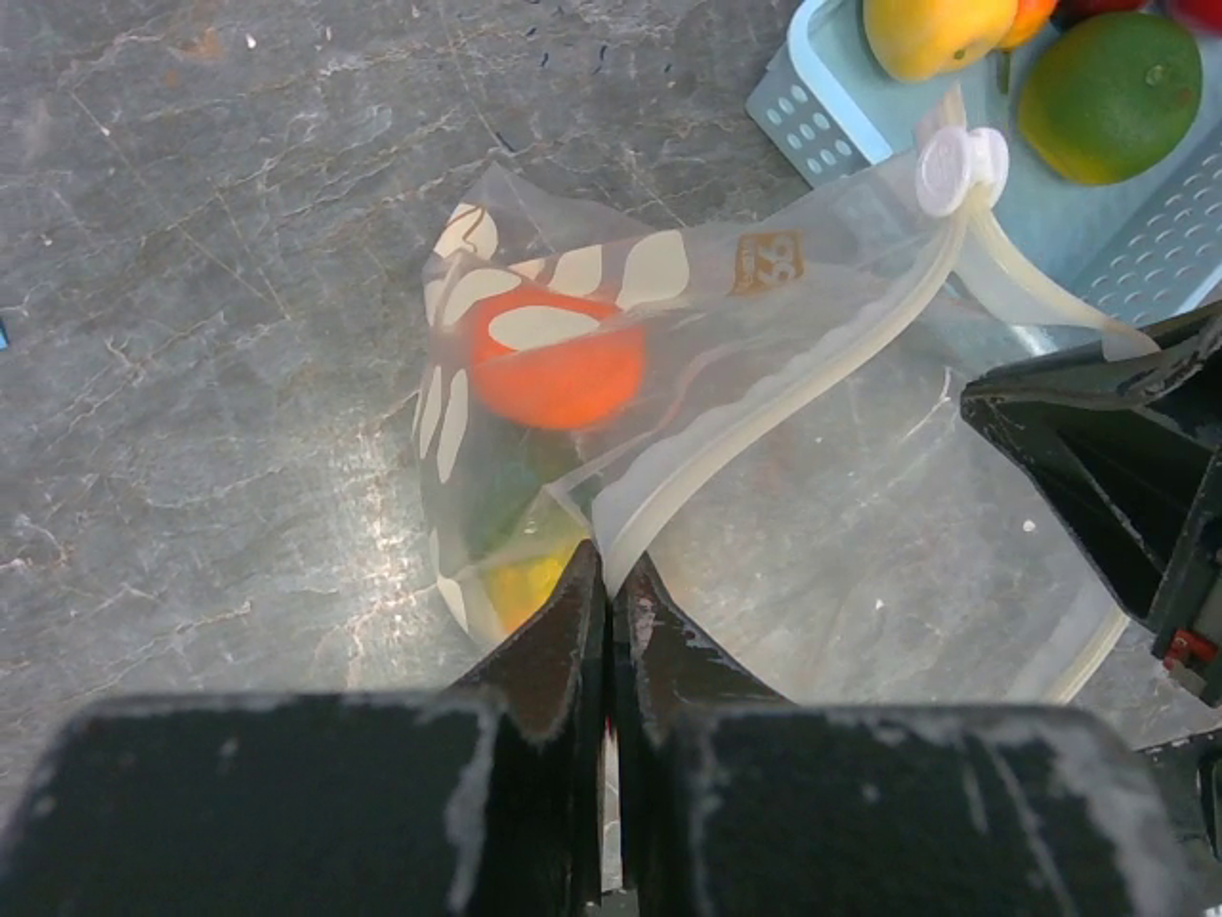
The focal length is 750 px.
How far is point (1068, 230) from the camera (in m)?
0.396
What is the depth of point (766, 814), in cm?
3.0
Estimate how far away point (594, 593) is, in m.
0.114
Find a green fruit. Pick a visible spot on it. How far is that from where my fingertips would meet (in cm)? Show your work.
Where the fingertips would meet: at (610, 553), depth: about 14.9 cm
Green fruit: at (1110, 104), depth: about 33.8 cm
Ahead = object depth - fingertip depth = 33.8 - 14.9 = 18.9 cm
Right of the fingertips: about 22.6 cm
Down from the fingertips: about -18.1 cm
Distance = sqrt(ahead^2 + right^2 + down^2) = sqrt(18.9^2 + 22.6^2 + (-18.1)^2) = 34.6 cm
